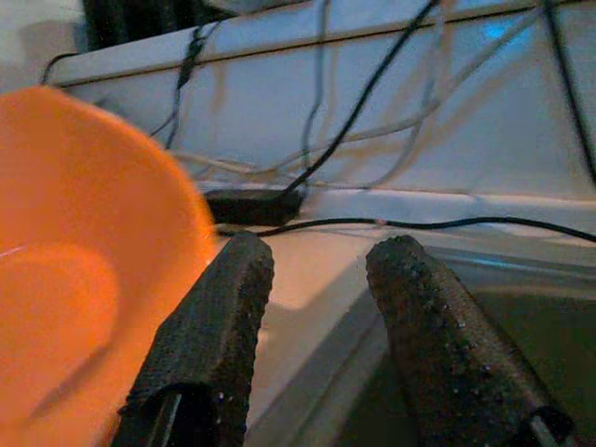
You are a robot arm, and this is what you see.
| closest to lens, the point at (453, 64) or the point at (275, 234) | The point at (453, 64). |
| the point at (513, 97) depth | 0.310 m. |
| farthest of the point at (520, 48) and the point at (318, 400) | The point at (520, 48). |
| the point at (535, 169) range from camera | 0.326 m. |
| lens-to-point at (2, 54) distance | 0.591 m. |
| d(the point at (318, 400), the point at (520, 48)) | 0.303 m. |
